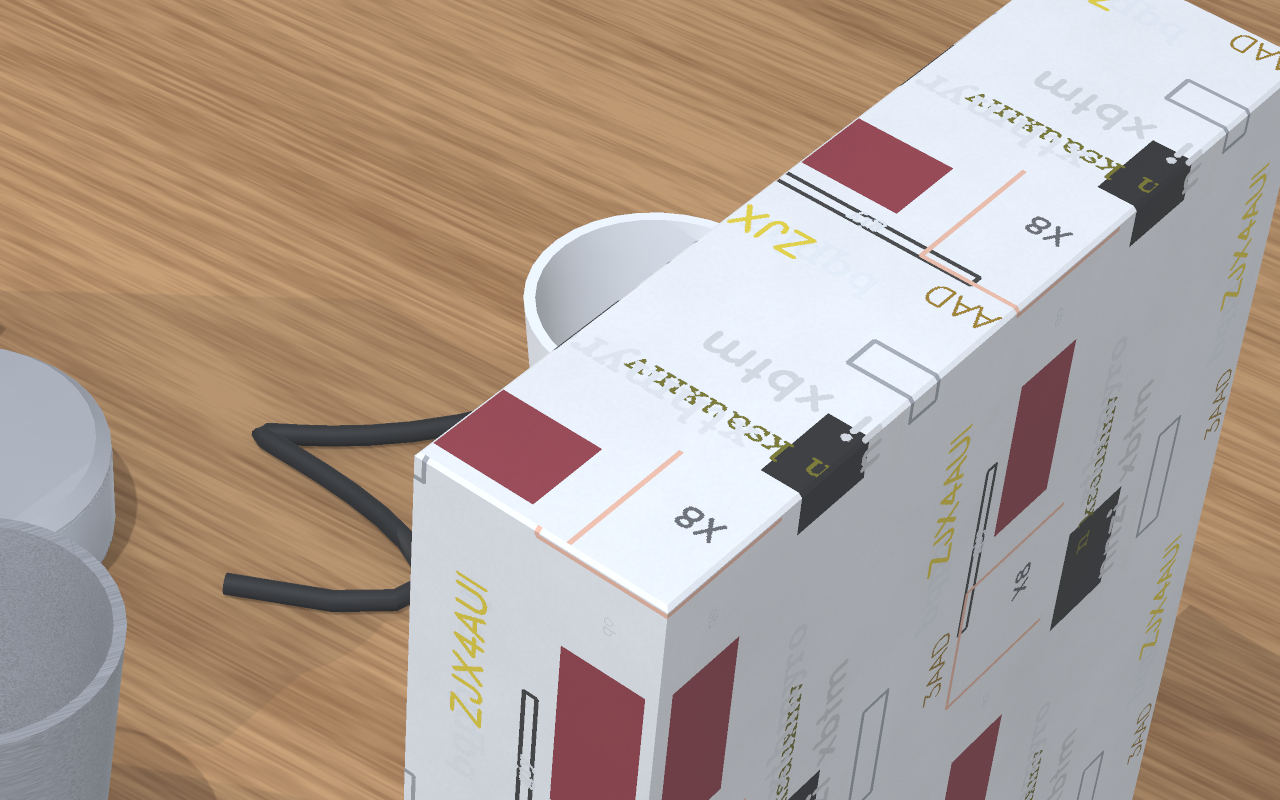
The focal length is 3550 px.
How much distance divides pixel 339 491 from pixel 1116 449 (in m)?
0.322

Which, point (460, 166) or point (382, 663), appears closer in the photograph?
point (382, 663)

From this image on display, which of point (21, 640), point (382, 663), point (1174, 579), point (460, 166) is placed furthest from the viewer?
point (460, 166)

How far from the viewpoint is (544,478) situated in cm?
60.3

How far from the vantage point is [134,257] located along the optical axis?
106.4 cm

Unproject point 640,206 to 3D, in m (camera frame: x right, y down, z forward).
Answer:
(0.000, -0.060, 1.098)

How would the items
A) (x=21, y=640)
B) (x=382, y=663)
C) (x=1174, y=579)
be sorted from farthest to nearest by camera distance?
(x=382, y=663) > (x=21, y=640) > (x=1174, y=579)

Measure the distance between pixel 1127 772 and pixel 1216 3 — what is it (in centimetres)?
42.6

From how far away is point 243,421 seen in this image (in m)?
1.014

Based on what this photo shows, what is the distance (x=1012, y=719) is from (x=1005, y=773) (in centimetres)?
1.9

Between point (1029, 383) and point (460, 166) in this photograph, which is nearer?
point (1029, 383)

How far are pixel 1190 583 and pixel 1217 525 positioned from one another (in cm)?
2.6

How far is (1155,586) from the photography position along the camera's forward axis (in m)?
0.789

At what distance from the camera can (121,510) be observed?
0.985 m

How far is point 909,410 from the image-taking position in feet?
2.048

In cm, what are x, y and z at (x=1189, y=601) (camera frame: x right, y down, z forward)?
(15.3, 5.6, 98.6)

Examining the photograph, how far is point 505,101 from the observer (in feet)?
3.714

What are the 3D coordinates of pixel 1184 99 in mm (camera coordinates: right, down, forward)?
(106, -59, 693)

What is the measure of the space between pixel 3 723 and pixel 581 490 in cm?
31.1

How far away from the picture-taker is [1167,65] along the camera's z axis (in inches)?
27.60

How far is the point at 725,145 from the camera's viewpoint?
112.3cm

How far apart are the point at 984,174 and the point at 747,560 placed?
4.40 inches
